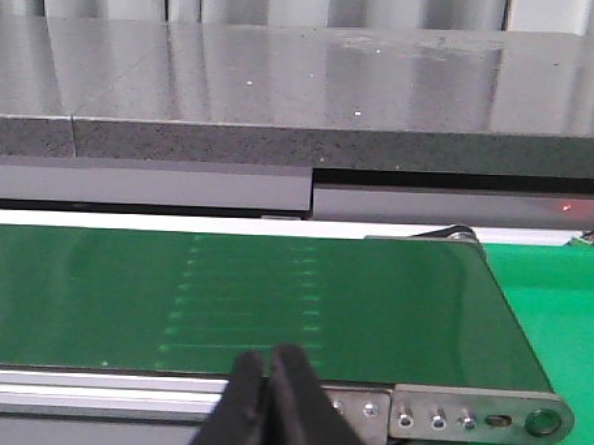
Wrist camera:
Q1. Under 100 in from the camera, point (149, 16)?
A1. Yes.

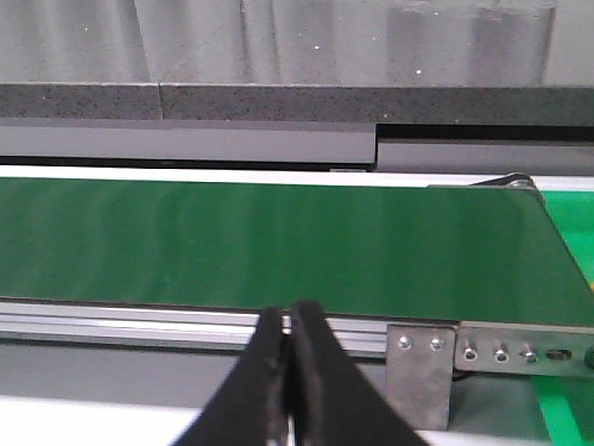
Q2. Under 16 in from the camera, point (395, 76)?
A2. No.

